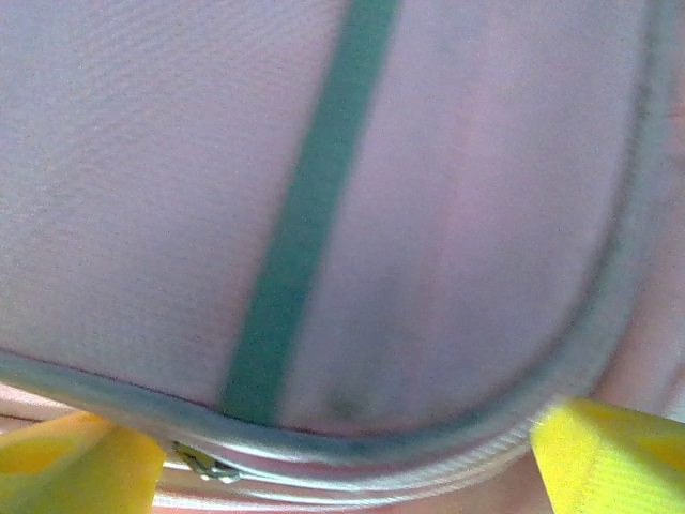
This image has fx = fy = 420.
From the viewpoint of this photo, the surface at x=330, y=397 is 8.6 cm away.
In terms of distance to the camera, between the surface at x=490, y=306 and the surface at x=23, y=458 the larger belongs to the surface at x=490, y=306.
Judging by eye, the surface at x=31, y=382 is 7.7 cm from the camera.
Measured from the camera, the curved pocket panel seen at x=139, y=161 is 8.9 cm away.
